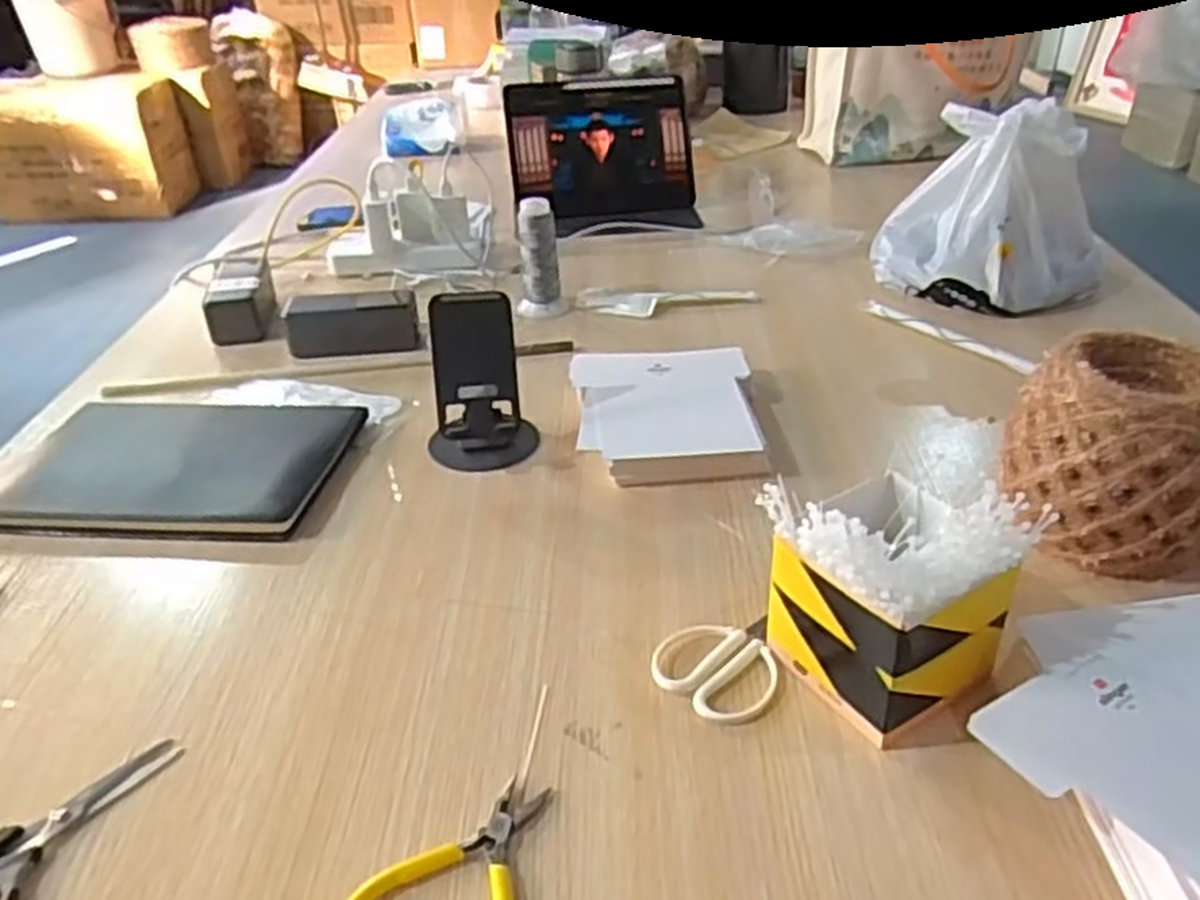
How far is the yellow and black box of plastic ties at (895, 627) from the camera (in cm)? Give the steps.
Opposite edges: (765, 606), (1012, 606)
Actual span ≈ 14.6 cm
Apparent span = 1012 - 765 = 247 px
Focal length ≈ 930 px
Depth = focal length * actual span / apparent span = 930 * 14.6 / 247 = 55.0 cm
